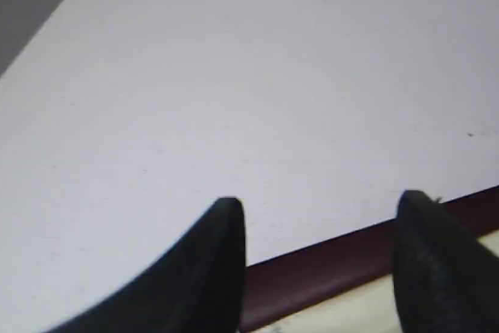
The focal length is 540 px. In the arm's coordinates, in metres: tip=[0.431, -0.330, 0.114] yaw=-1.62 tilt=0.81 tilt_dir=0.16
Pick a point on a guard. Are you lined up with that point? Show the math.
Guard: pixel (348, 263)
Going straight down, the gripper lands at: (374, 301)
Gap right in the picture ≈ -0.011 m
Gap up in the picture ≈ 0.017 m
Picture right, in the arm's axes = (cos(yaw), sin(yaw)) = (cos(-1.62), sin(-1.62)) = (-0.049, -0.999)
Picture up, in the arm's axes = (-sin(yaw), cos(yaw)) = (0.999, -0.049)
Move = gap right × picture right + gap up × picture up = -0.011 × (-0.049, -0.999) + 0.017 × (0.999, -0.049) = (0.018, 0.010) m
Goal = tip + move = (0.431, -0.330) + (0.018, 0.010) = (0.449, -0.320) m
Length of the move = √(0.018² + 0.010²) = 0.021 m
Lined up (within 0.02 m)? 0.021 ≥ 0.02, so no
